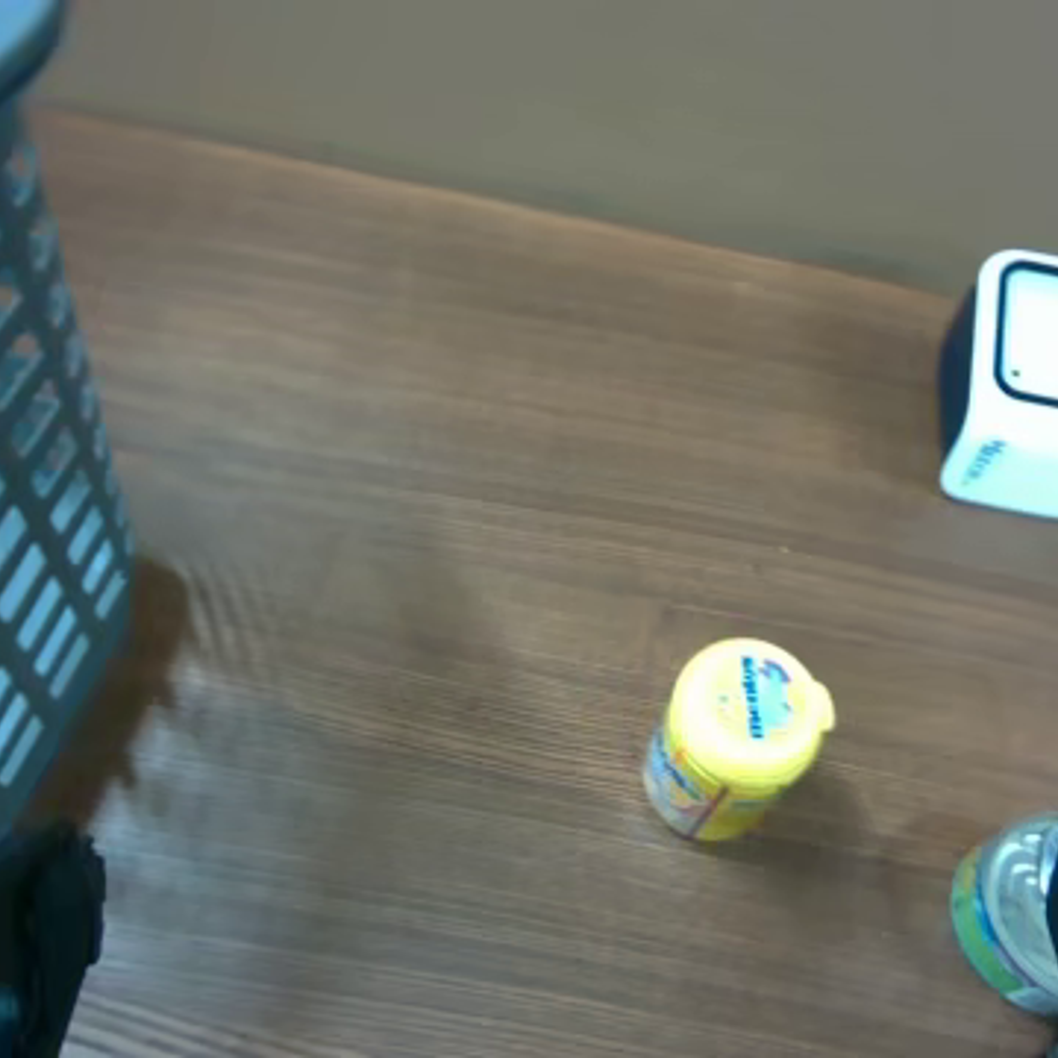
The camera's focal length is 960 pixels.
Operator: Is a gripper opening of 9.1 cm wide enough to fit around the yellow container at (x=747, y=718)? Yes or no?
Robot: yes
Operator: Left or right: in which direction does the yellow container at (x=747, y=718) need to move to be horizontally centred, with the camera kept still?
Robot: left
